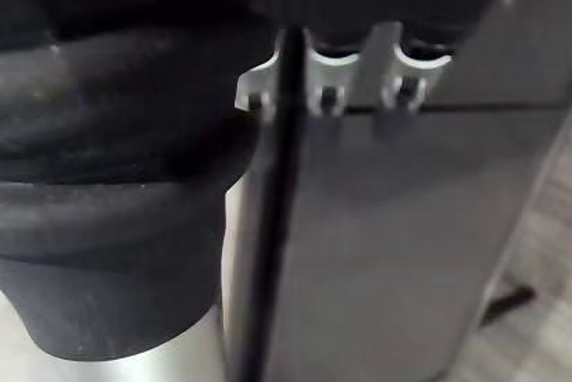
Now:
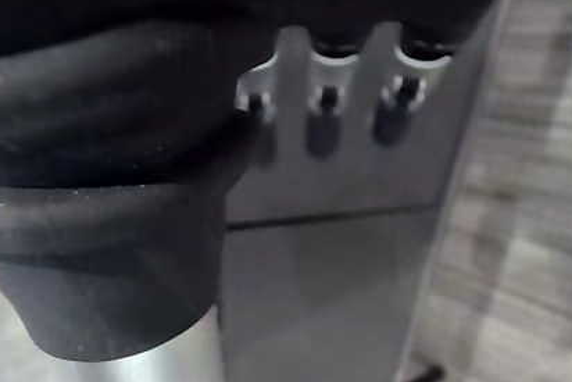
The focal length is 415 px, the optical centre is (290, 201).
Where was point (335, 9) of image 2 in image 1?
on the gripper
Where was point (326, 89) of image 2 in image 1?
on the gripper
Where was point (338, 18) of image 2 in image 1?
on the gripper
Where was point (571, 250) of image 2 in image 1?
out of view
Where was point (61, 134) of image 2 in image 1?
on the gripper
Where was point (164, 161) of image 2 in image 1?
on the gripper
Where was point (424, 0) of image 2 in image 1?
on the gripper
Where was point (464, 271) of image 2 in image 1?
out of view
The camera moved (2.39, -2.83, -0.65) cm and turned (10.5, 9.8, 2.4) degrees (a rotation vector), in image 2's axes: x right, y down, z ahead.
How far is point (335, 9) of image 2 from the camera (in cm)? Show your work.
Same point in image 1: it moves with the camera, so can't triangulate
Estimated depth: about 7.6 cm
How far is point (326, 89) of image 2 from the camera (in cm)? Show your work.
Same point in image 1: it moves with the camera, so can't triangulate
Estimated depth: about 16.6 cm
